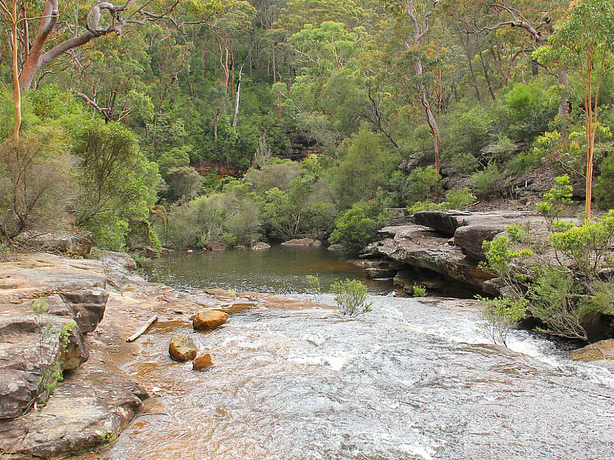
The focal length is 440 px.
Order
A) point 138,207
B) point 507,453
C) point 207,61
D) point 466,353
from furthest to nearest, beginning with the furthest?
point 207,61 → point 138,207 → point 466,353 → point 507,453

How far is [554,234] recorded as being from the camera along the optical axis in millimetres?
8492

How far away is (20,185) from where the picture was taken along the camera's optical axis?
10627 millimetres

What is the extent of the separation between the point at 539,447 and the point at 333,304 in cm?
911

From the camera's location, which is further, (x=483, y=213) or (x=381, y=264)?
(x=381, y=264)

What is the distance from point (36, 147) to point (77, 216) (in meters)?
4.93

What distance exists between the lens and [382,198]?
3064 cm

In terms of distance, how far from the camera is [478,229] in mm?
13239

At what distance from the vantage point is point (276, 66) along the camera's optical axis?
6785cm

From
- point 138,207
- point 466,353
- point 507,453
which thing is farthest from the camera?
point 138,207

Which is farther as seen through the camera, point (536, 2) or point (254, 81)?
point (254, 81)

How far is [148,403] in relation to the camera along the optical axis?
17.8 feet

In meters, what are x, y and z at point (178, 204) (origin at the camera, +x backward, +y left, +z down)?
(-43.32, 12.69, -2.51)

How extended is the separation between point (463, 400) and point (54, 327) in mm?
4999

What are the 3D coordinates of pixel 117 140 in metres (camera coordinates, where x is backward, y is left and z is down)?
(-15.63, 6.74, -3.20)

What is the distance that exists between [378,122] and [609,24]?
27207 millimetres

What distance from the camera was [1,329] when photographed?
189 inches

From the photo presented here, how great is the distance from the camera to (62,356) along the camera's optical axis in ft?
17.6

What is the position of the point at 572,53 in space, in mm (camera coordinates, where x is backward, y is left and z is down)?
(-10455, -6370, -4239)

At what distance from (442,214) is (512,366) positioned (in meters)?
11.7

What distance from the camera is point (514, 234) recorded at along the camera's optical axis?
935cm

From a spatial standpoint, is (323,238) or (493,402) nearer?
(493,402)

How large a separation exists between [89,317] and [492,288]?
10447mm
